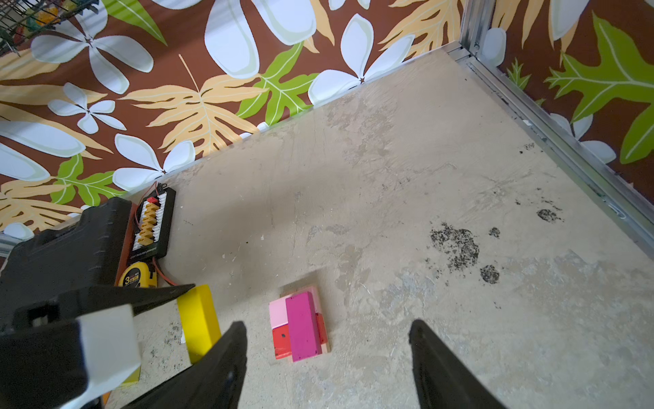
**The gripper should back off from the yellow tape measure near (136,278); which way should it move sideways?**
right

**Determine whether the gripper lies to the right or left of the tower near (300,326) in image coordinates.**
right

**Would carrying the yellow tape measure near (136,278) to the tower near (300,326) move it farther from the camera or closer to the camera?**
closer

